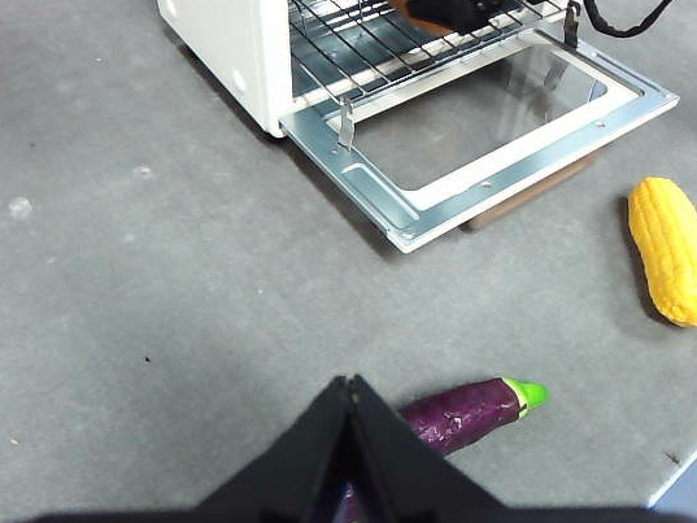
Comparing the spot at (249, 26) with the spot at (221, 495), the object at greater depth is the spot at (249, 26).
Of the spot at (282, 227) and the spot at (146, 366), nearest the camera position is the spot at (146, 366).
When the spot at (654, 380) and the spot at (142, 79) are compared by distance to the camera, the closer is the spot at (654, 380).
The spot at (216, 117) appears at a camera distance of 520 mm.
